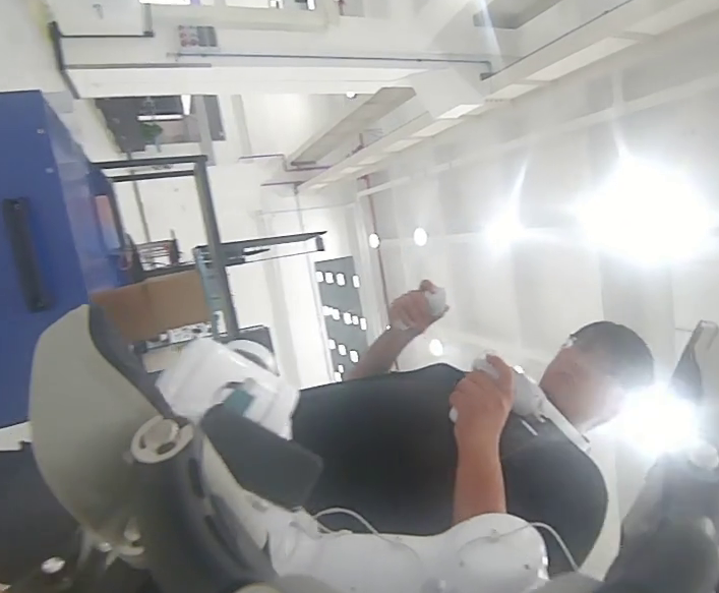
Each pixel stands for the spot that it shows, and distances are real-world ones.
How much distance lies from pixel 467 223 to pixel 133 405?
806.5 centimetres

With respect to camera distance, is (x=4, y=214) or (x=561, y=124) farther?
(x=561, y=124)

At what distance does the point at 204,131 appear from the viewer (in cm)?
802.2

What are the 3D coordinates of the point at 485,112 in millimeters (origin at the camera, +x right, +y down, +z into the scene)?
(1862, -2749, 7080)

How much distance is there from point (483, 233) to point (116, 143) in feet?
18.41

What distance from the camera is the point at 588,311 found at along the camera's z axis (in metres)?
6.21

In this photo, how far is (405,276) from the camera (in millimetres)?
9226

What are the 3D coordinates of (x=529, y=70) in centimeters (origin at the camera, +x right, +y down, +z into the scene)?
(211.6, -285.6, 587.9)

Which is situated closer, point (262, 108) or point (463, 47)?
point (463, 47)

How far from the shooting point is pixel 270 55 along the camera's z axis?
620.8cm

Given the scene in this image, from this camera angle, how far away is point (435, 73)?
21.870ft

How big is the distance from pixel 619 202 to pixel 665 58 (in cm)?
167.3

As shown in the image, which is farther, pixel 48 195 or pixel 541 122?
pixel 541 122

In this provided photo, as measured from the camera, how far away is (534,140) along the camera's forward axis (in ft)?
21.30

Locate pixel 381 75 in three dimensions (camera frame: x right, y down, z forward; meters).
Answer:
(0.301, -2.991, 6.654)

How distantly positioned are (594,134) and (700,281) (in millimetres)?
2233

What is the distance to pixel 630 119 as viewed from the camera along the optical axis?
211.27 inches

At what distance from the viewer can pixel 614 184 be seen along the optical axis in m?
5.62

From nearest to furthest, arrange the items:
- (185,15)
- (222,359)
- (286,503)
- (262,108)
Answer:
(286,503) < (222,359) < (185,15) < (262,108)

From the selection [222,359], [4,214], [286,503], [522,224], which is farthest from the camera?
[522,224]

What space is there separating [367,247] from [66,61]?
17.278 ft

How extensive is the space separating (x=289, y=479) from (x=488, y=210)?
299.54 inches

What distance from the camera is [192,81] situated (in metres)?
6.33
